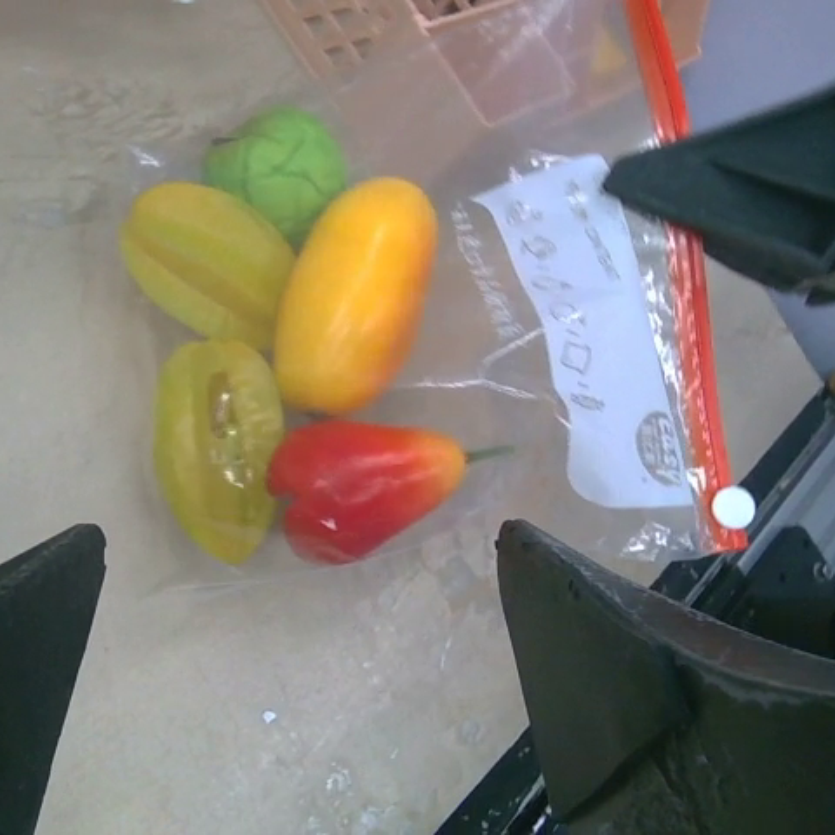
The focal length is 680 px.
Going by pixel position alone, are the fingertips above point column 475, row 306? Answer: no
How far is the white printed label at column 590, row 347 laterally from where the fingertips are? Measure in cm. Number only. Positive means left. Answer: -9.9
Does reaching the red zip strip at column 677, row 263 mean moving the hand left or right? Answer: right
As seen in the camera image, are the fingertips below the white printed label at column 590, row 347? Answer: yes
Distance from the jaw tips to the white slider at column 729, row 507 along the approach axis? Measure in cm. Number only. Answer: 6.3
